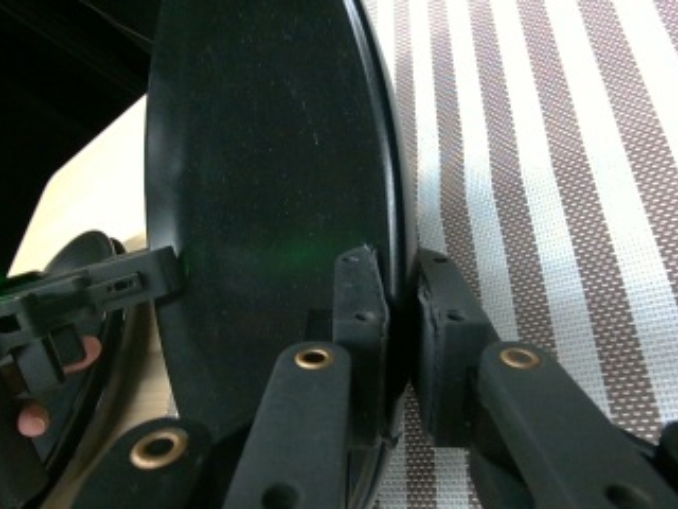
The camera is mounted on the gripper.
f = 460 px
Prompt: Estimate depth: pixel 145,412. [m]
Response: 0.287 m

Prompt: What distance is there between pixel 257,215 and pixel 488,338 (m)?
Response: 0.139 m

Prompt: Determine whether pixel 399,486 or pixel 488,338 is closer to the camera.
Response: pixel 488,338

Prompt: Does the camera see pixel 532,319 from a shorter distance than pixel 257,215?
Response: yes

